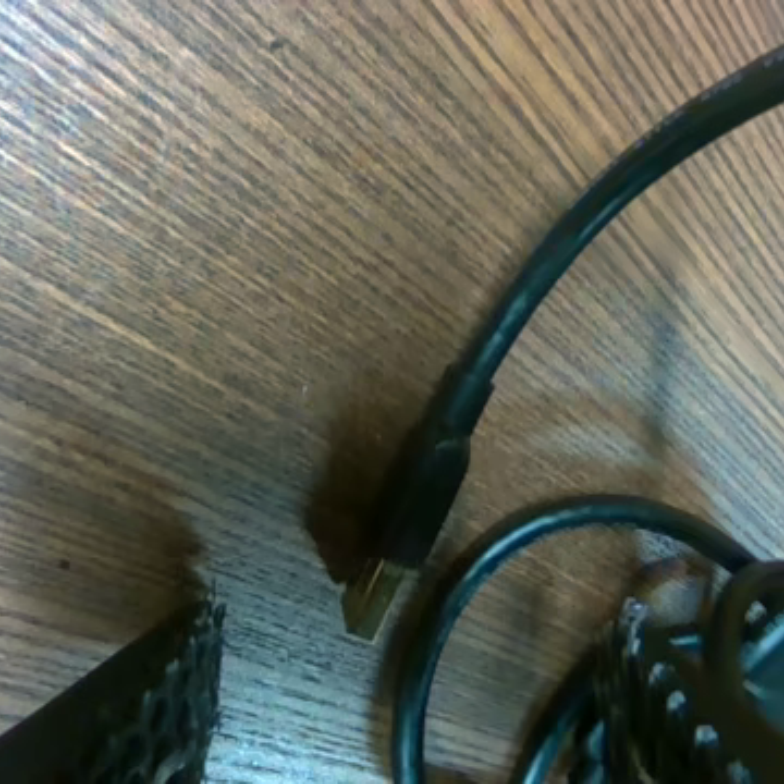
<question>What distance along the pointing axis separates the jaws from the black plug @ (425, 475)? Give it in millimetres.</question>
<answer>20mm</answer>
